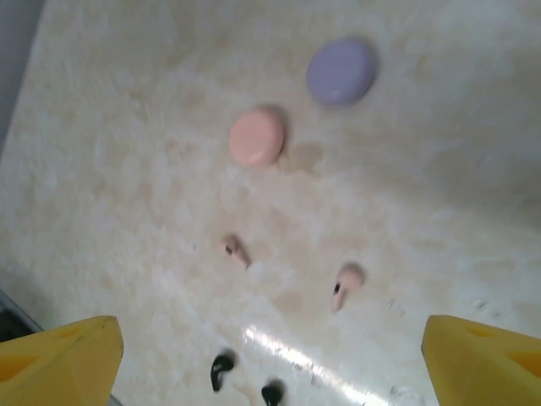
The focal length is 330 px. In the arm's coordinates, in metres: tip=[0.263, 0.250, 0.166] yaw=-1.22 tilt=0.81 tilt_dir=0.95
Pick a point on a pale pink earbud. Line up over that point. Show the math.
Pale pink earbud: pixel (350, 278)
Going straight down, the gripper lands at: (385, 296)
Error right in the picture ≈ -0.022 m
Error up in the picture ≈ 0.011 m
Picture right, in the arm's axes = (cos(yaw), sin(yaw)) = (cos(-1.22), sin(-1.22)) = (0.344, -0.939)
Picture up, in the arm's axes = (-sin(yaw), cos(yaw)) = (0.939, 0.344)
Move = error right × picture right + error up × picture up = -0.022 × (0.344, -0.939) + 0.011 × (0.939, 0.344) = (0.003, 0.024) m
Target = tip + move = (0.263, 0.250) + (0.003, 0.024) = (0.266, 0.274) m
Length of the move = √(0.003² + 0.024²) = 0.024 m
Lined up before the move (within 0.02 m)? 0.024 ≥ 0.02, so no
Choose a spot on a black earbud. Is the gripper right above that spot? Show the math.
Black earbud: pixel (224, 363)
Going straight down, the gripper lands at: (385, 296)
Error right in the picture ≈ -0.127 m
Error up in the picture ≈ -0.057 m
Picture right, in the arm's axes = (cos(yaw), sin(yaw)) = (cos(-1.22), sin(-1.22)) = (0.344, -0.939)
Picture up, in the arm's axes = (-sin(yaw), cos(yaw)) = (0.939, 0.344)
Move = error right × picture right + error up × picture up = -0.127 × (0.344, -0.939) + (-0.057) × (0.939, 0.344) = (-0.097, 0.100) m
Target = tip + move = (0.263, 0.250) + (-0.097, 0.100) = (0.166, 0.350) m
Length of the move = √((-0.097)² + 0.100²) = 0.139 m
Lined up (within 0.02 m)? 0.139 ≥ 0.02, so no
